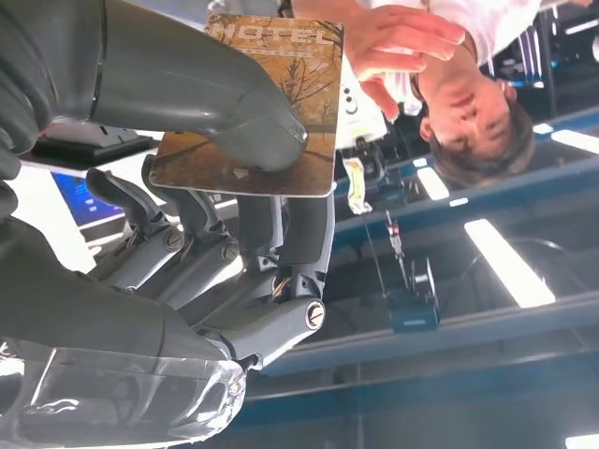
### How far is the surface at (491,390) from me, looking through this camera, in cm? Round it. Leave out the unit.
218

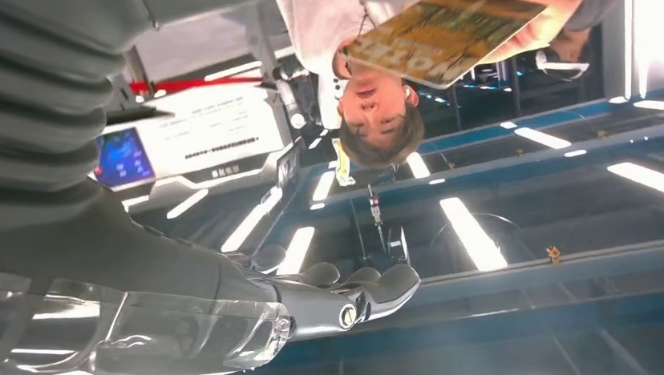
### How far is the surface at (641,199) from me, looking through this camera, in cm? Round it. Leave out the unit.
291

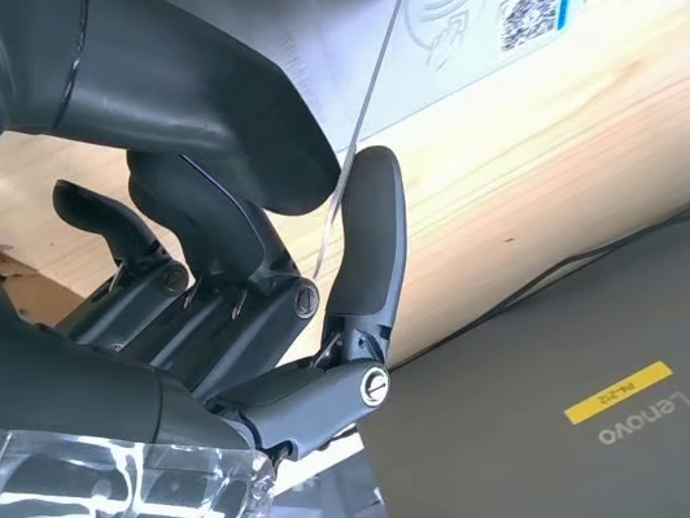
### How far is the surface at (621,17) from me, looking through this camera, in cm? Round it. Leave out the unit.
25

